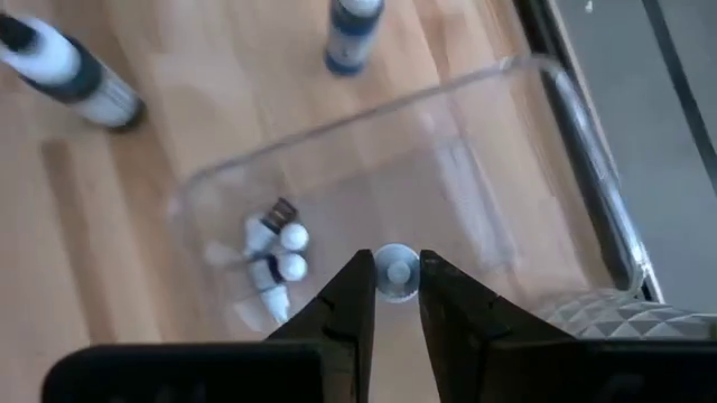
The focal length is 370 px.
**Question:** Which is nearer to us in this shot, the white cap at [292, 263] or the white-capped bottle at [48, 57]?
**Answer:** The white-capped bottle is closer to the camera.

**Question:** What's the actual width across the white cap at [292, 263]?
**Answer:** About 2.0 cm across.

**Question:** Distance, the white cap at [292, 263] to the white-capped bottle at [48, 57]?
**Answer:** About 17.3 cm, straight-line.

